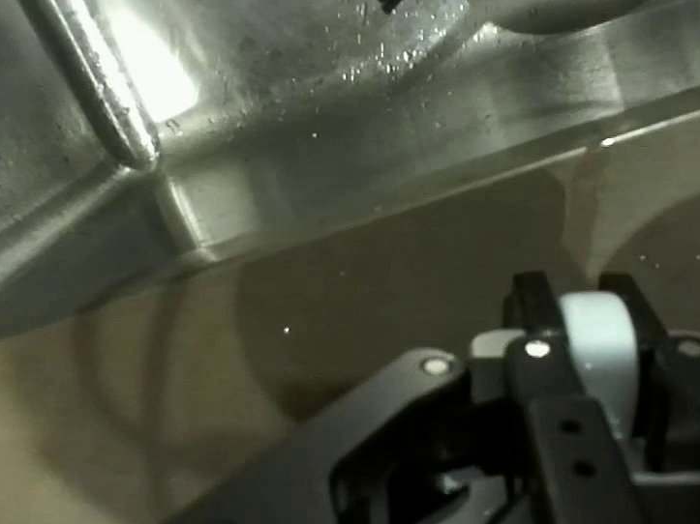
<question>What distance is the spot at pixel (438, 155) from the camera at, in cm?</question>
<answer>33.5 centimeters from the camera.</answer>
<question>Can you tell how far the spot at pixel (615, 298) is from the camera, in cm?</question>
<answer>It's about 14.3 centimeters away.</answer>
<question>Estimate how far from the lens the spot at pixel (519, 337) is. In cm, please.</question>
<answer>12.9 centimeters from the camera.</answer>
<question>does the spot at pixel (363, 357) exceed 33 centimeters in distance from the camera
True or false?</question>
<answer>False</answer>
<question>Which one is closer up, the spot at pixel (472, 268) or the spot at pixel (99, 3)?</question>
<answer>Should be the spot at pixel (472, 268).</answer>
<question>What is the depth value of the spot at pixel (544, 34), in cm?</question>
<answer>Maybe 33.1 centimeters.</answer>
